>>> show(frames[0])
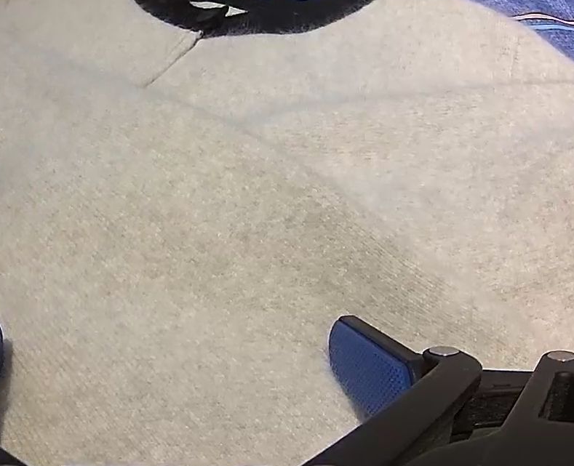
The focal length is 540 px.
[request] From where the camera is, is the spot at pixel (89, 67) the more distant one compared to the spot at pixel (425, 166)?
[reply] Yes.
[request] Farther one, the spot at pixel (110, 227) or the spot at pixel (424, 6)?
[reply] The spot at pixel (424, 6).
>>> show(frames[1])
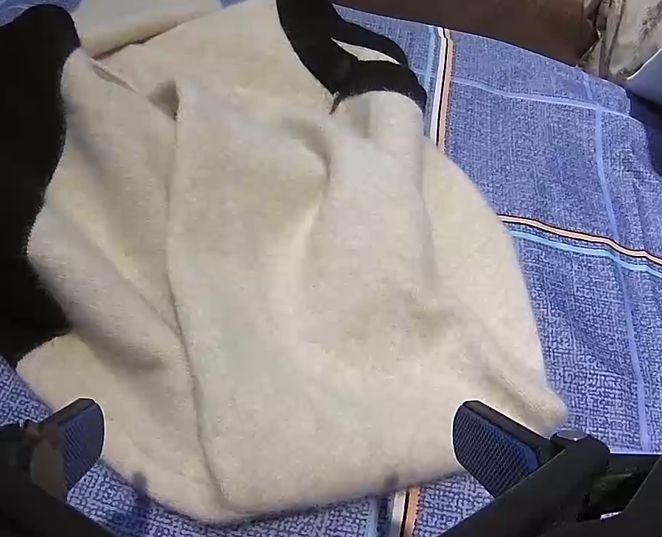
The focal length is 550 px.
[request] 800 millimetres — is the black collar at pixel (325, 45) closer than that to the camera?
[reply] Yes.
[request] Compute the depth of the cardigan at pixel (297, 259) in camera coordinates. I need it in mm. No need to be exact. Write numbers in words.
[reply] Two hundred seventy-one millimetres.
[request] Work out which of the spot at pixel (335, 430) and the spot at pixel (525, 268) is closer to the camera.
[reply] The spot at pixel (335, 430).
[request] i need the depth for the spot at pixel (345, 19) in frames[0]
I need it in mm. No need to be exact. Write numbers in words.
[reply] Three hundred thirty millimetres.
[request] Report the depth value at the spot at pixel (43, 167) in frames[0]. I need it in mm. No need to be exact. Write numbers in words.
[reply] One hundred ninety-four millimetres.
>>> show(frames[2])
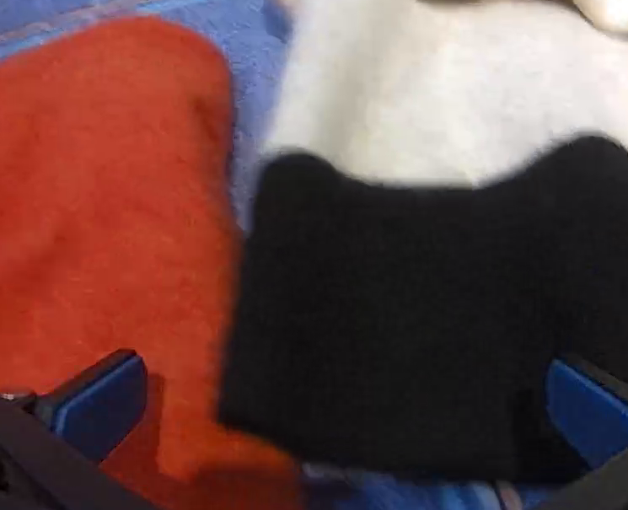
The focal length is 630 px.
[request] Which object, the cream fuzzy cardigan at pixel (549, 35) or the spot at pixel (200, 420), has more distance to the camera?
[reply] The cream fuzzy cardigan at pixel (549, 35).
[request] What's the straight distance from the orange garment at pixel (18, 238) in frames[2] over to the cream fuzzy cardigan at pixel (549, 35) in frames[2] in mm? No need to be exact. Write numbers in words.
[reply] Two hundred eighteen millimetres.
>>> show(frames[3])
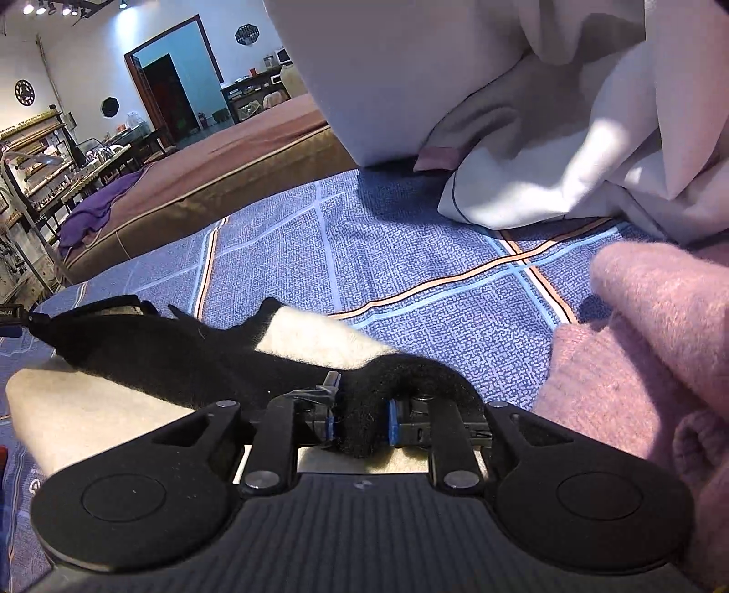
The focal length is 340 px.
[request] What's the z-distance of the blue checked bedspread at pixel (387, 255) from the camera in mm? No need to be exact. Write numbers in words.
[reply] Three hundred seven millimetres.
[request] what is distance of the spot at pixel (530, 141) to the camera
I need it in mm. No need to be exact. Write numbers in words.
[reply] Two hundred eighty-six millimetres.
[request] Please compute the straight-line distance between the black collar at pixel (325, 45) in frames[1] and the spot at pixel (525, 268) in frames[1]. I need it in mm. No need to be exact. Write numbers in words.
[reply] Two hundred eight millimetres.
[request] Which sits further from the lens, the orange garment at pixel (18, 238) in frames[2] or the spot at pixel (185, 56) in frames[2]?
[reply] The spot at pixel (185, 56) in frames[2].
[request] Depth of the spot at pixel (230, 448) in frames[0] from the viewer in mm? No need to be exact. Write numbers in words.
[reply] One hundred twenty-eight millimetres.
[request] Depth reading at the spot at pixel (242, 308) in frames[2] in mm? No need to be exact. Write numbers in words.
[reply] One hundred sixty-nine millimetres.
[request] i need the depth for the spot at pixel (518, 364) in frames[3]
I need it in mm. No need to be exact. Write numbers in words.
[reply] Two hundred nine millimetres.
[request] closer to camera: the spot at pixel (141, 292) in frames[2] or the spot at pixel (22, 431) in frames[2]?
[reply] The spot at pixel (22, 431) in frames[2].
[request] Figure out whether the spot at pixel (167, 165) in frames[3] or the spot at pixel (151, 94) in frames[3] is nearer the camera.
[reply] The spot at pixel (167, 165) in frames[3].
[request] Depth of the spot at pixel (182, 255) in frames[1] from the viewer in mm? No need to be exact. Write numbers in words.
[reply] Two hundred thirty-nine millimetres.
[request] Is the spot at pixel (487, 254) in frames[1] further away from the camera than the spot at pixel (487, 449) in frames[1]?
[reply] Yes.
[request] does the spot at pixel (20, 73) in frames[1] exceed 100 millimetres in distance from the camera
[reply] Yes.
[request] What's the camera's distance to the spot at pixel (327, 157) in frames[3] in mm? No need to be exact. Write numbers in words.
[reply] Eight hundred sixty millimetres.
